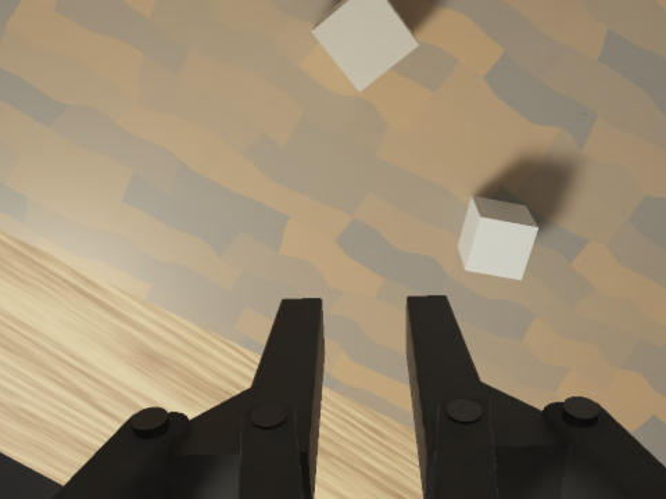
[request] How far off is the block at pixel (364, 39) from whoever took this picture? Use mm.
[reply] 315
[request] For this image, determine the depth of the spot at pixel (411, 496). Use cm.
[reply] 47.8
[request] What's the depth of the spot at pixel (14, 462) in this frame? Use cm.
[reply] 158.1
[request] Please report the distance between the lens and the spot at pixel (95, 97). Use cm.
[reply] 36.8
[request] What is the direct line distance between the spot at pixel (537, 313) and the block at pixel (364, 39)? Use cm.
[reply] 20.0
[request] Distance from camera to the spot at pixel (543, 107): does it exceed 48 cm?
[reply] No.
